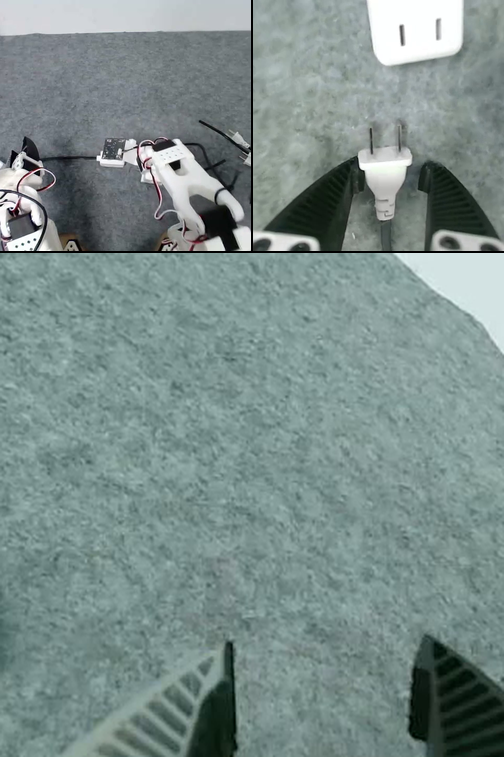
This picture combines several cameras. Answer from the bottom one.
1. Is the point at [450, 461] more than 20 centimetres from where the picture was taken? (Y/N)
Y.
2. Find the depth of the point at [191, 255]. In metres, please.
0.34
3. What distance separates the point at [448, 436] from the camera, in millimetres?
352
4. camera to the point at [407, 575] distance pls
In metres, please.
0.28
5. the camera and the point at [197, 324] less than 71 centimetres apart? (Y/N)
Y.
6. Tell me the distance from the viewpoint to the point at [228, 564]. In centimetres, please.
24
